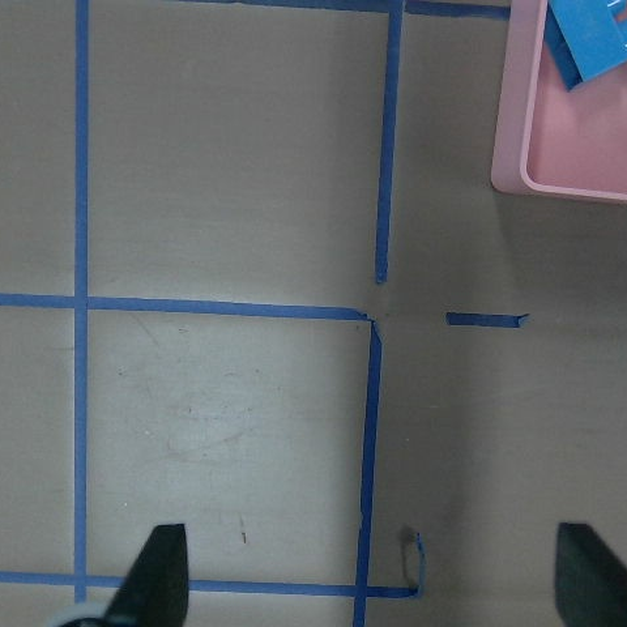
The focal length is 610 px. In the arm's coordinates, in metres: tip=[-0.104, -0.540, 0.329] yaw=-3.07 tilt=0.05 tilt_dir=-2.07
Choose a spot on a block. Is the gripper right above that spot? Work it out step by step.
Block: at (588, 42)
Where the gripper would land: (336, 356)
Gap right in the image ≈ 0.185 m
Gap up in the image ≈ 0.229 m
Image right, in the arm's axes = (cos(yaw), sin(yaw)) = (cos(-3.07), sin(-3.07)) = (-0.997, -0.072)
Image up, in the arm's axes = (-sin(yaw), cos(yaw)) = (0.072, -0.997)
Move = gap right · image right + gap up · image up = 0.185 · (-0.997, -0.072) + 0.229 · (0.072, -0.997) = (-0.168, -0.242) m
Goal = tip + move = (-0.104, -0.540) + (-0.168, -0.242) = (-0.272, -0.782) m
Length of the move = √((-0.168)² + (-0.242)²) = 0.295 m
Lined up (within 0.02 m)? 0.295 ≥ 0.02, so no
